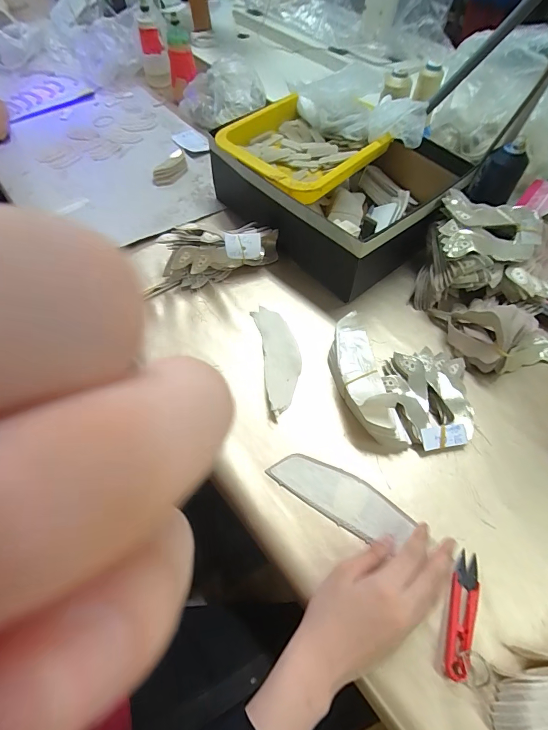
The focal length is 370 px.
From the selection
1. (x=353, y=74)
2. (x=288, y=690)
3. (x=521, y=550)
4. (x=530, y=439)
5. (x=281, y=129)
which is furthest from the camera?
(x=281, y=129)

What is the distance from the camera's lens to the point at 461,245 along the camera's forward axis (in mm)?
462

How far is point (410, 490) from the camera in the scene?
0.400m

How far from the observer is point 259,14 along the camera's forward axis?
838mm

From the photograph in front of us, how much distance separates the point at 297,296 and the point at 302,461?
0.813 ft

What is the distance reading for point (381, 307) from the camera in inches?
20.92

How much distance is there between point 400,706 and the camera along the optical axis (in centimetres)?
31.3

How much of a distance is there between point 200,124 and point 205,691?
0.894 metres

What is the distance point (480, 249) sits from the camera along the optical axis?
1.534ft

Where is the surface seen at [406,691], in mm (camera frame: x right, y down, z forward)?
(112, 276, 316)

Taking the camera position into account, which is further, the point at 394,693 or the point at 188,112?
the point at 188,112

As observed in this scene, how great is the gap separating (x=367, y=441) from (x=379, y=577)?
0.150m

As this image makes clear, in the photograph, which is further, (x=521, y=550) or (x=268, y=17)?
(x=268, y=17)

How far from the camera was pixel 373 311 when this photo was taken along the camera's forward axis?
526 millimetres

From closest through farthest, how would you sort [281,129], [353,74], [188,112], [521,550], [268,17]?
[521,550]
[353,74]
[281,129]
[188,112]
[268,17]

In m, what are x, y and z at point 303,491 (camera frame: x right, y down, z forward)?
(0.033, 0.137, 0.405)

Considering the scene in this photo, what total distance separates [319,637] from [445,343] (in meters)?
0.365

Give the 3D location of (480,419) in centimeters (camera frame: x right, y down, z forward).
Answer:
(24.6, 6.4, 43.9)

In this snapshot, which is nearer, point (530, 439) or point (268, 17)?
point (530, 439)

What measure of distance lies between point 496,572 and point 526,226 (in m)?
0.405

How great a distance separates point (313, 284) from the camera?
1.843 feet

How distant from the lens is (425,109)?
0.532 meters

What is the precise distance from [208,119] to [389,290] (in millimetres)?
517
